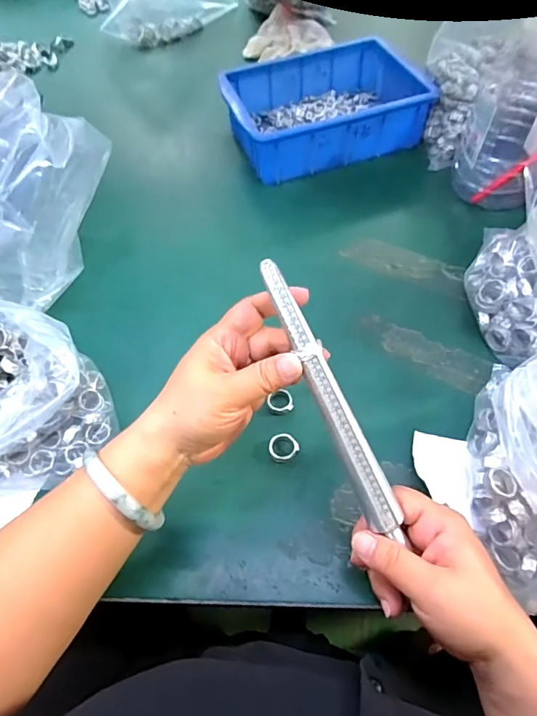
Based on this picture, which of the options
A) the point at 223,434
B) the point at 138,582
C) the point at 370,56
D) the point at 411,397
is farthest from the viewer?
the point at 370,56

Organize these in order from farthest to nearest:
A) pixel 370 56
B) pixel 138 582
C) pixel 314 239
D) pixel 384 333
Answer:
pixel 370 56
pixel 314 239
pixel 384 333
pixel 138 582

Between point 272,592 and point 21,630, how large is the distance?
15.8 centimetres

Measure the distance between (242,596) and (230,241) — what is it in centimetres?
37.6

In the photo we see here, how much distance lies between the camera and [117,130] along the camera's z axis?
0.666 metres

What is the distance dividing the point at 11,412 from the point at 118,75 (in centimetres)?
68.2

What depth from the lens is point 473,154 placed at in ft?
1.654

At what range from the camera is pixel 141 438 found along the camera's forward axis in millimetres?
275

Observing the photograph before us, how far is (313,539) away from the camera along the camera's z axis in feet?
1.132

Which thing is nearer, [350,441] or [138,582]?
[350,441]

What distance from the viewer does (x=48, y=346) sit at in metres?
0.379

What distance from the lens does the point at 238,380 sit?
0.278 m

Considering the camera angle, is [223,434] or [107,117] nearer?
[223,434]

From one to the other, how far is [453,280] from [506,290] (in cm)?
7.4

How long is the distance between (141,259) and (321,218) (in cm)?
21.8

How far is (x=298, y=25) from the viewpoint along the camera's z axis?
0.779 m

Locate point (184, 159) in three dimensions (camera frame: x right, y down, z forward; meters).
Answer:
(-0.117, -0.276, 0.633)

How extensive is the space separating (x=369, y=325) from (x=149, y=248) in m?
0.272

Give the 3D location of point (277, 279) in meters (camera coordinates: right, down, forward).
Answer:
(0.006, -0.048, 0.276)

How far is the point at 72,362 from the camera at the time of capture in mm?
375

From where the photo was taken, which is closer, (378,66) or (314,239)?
(314,239)

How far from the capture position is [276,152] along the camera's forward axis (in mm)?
538

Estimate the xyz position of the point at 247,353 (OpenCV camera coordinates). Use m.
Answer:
(-0.014, -0.003, 0.305)
